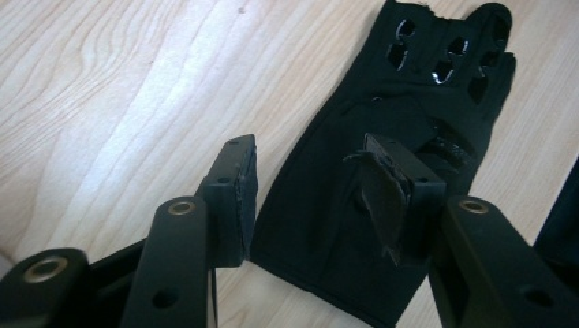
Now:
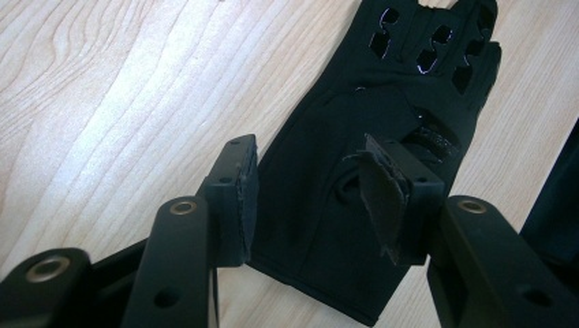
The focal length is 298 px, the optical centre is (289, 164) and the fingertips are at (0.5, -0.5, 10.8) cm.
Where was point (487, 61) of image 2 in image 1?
[502, 72]
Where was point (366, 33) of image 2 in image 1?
[383, 44]
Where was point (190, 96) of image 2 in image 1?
[211, 106]
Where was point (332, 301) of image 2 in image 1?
[350, 308]
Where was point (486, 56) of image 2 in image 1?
[501, 67]
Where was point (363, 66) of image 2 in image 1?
[381, 76]
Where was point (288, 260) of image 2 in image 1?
[309, 267]
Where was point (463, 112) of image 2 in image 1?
[478, 122]
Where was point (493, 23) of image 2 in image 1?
[508, 34]
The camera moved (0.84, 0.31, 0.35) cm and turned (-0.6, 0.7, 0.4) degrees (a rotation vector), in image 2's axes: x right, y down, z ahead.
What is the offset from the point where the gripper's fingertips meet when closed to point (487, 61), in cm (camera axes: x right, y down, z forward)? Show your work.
Match in image 1: (502, 72)
Lens distortion: small
With the camera's turn undone = (502, 72) rotated by (0.6, -0.7, -0.4) degrees = (497, 68)
Disparity in x = 497 - 487 = 10 px
Pixels from centre = 497 - 289 = 208 px
Depth = (focal length * move right - pixels from centre * move ahead) / disparity = (298 * 0.84 - 208 * 0.35) / 10 = (250.32 - 72.8) / 10 = 177.52 / 10 = 17.8 cm
Right of the camera ~ 12.0 cm
Down from the camera ~ -6.2 cm
From the fingertips = (right, down, depth) - fingertips = (12.0, -6.2, 17.8) - (0.5, -0.5, 10.8) = (11.5, -5.7, 7.0) cm
Would the fingertips close on that exact spot? no
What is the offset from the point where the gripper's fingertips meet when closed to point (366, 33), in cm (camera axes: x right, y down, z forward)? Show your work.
Match in image 1: (383, 44)
Lens distortion: small
With the camera's turn undone = (383, 44) rotated by (0.6, -0.7, -0.4) degrees = (379, 40)
Disparity in x = 379 - 366 = 13 px
Pixels from centre = 379 - 289 = 90 px
Depth = (focal length * move right - pixels from centre * move ahead) / disparity = (298 * 0.84 - 90 * 0.35) / 13 = (250.32 - 31.5) / 13 = 218.82 / 13 = 16.8 cm
Right of the camera = (x - centre x) * depth / focal length = (366 - 289) * 16.8 / 298 = 4.3 cm
Down from the camera = (y - centre y) * depth / focal length = (33 - 164) * 16.8 / 298 = -7.4 cm
From the fingertips = (right, down, depth) - fingertips = (4.3, -7.4, 16.8) - (0.5, -0.5, 10.8) = (3.8, -6.9, 6.0) cm
Would the fingertips close on that exact spot? no
